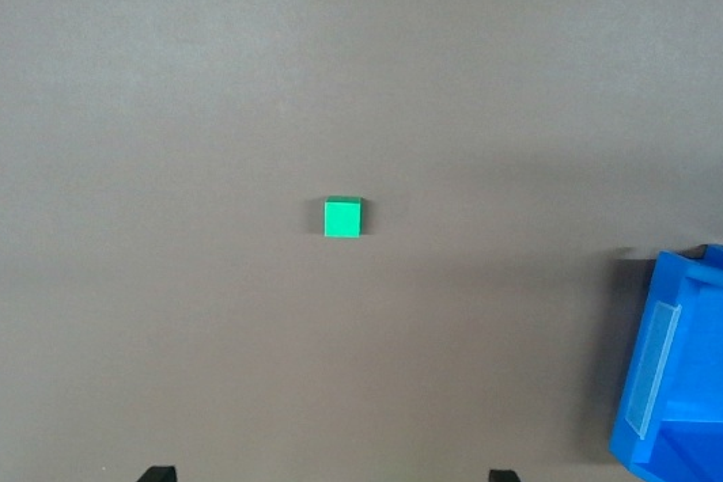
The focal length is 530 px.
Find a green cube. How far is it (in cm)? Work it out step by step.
Pixel: (343, 211)
Endpoints: (343, 197), (343, 236)
Apparent span = 236 − 197 = 39 px
Physical span ≈ 3.8 cm
Distance = focal length × physical span / apparent span = 530 × 3.8 / 39 = 51.6 cm
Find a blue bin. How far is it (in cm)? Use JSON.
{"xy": [706, 428], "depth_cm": 61.6}
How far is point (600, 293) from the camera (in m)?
0.57
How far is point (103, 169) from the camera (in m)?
0.53
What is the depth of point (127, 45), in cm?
49.2
